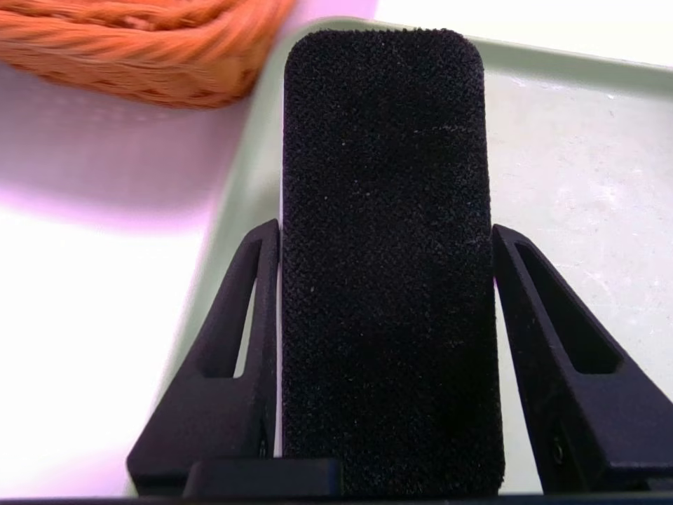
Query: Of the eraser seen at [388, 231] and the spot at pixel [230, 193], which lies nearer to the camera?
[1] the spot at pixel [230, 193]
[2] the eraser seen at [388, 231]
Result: 2
